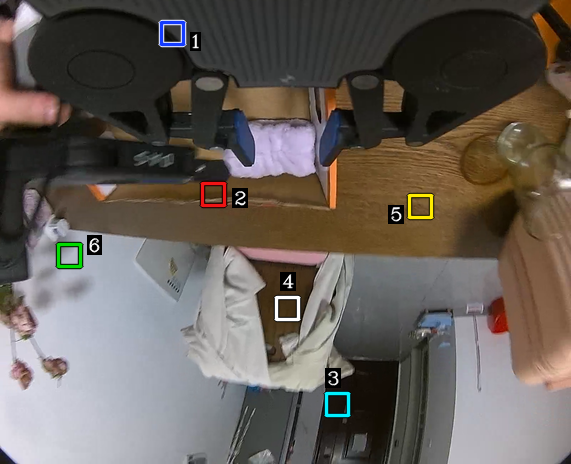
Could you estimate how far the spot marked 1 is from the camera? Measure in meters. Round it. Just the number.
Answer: 0.04
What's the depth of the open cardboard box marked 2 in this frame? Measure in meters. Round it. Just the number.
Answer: 0.30
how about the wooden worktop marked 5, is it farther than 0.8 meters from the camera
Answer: no
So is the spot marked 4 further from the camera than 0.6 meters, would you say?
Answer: yes
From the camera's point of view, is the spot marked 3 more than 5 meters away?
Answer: no
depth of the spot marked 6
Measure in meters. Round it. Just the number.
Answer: 0.70
